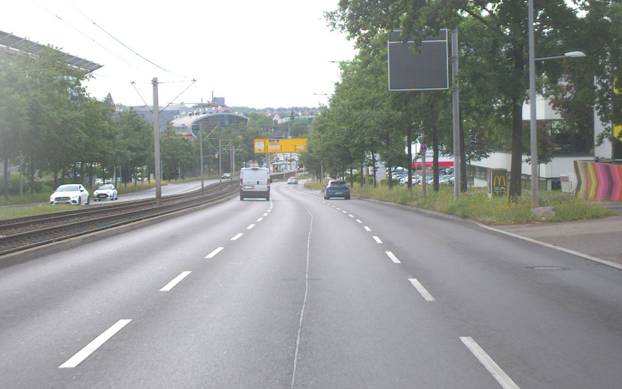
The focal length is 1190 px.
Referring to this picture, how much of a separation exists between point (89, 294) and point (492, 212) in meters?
23.2

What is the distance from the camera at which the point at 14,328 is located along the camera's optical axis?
1160 cm

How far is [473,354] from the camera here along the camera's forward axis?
1005 centimetres

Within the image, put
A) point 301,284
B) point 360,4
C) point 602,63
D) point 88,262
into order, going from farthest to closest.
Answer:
1. point 360,4
2. point 602,63
3. point 88,262
4. point 301,284

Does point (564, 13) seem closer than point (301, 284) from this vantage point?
No

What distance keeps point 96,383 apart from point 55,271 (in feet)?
31.3

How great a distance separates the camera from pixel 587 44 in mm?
36344

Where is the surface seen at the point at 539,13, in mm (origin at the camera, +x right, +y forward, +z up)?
(7054, 36702, 5547)

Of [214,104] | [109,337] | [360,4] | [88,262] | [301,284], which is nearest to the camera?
[109,337]

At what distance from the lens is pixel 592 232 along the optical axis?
27586 mm

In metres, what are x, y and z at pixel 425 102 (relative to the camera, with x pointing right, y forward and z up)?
(5.44, 56.65, 4.34)

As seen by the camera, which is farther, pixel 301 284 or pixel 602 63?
pixel 602 63

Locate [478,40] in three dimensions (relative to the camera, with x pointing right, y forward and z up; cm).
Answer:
(705, 5012, 644)

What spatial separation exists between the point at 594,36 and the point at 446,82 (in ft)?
38.5

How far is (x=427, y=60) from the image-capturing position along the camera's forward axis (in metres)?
47.8

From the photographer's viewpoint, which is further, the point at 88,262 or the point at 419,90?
the point at 419,90

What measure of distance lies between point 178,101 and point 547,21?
1394 inches

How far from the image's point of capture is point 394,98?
57.9 meters

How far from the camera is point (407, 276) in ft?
57.5

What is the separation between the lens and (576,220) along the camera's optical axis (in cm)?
3224

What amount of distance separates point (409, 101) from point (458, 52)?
11.3ft

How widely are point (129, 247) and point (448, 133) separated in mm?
34423

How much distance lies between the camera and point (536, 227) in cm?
3129
